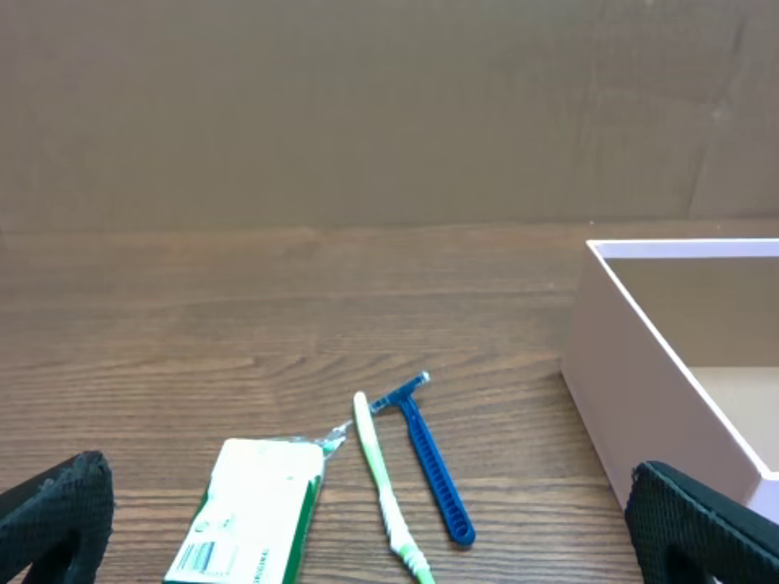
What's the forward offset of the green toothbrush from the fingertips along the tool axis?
10.4 cm
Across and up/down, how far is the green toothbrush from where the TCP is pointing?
right 1.4 cm and down 14.9 cm
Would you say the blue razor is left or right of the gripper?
right
